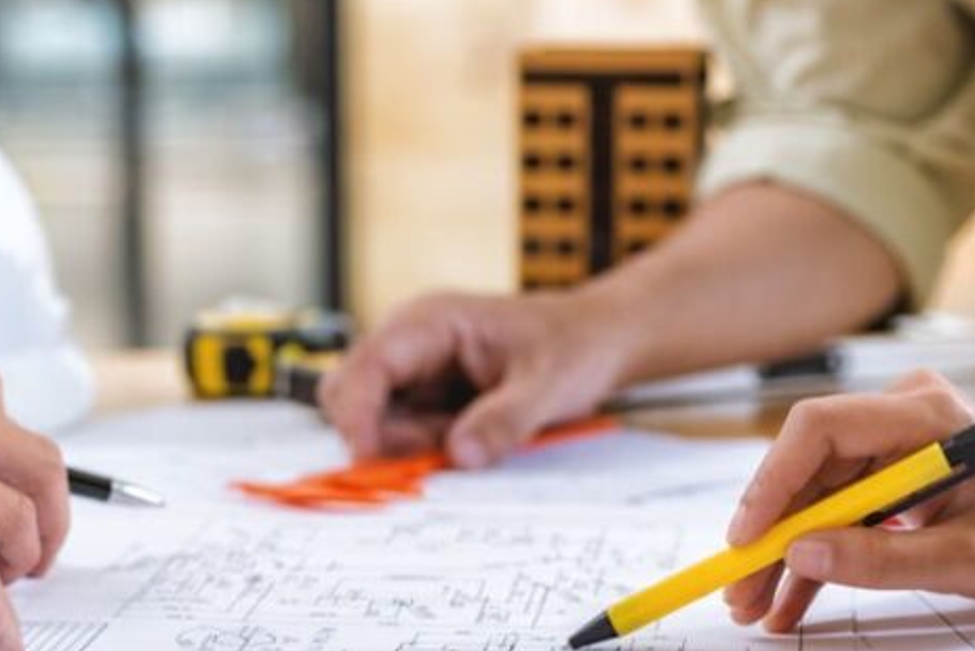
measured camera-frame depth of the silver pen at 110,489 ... 120.0 centimetres
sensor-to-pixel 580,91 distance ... 158.6 centimetres
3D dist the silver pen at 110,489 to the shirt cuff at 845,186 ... 46.9 centimetres
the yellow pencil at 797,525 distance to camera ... 103.4 centimetres
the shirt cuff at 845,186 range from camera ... 150.2 centimetres
